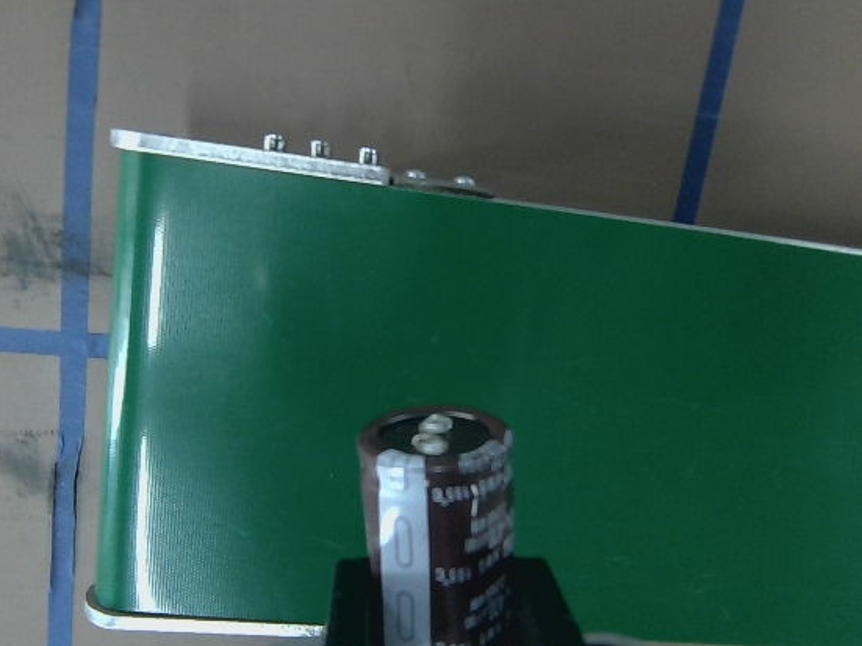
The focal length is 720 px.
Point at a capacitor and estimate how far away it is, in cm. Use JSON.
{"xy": [435, 463], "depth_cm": 13.0}
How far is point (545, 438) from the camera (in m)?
0.245
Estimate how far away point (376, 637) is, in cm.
14.4
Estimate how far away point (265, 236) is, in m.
0.219
